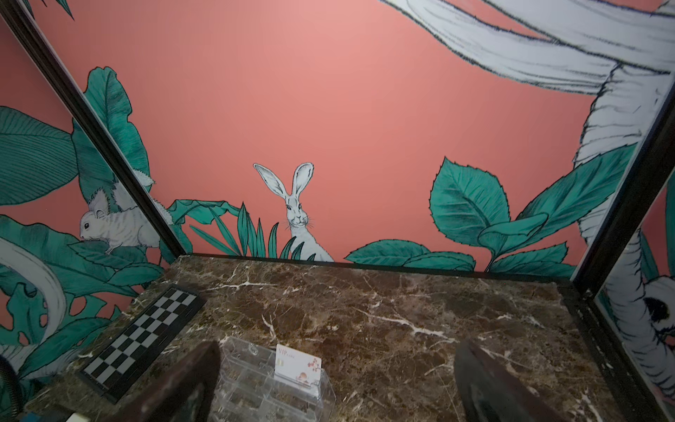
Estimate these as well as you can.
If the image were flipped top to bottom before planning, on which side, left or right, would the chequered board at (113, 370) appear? Left
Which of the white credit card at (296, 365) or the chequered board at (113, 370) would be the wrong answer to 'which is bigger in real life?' The white credit card
